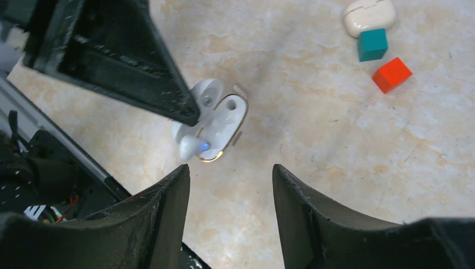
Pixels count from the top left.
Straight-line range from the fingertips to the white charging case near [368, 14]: two hundred fifty-eight millimetres.
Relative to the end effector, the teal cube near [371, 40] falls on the right.
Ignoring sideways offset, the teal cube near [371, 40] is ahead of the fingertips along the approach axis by one hundred seventy-four millimetres.
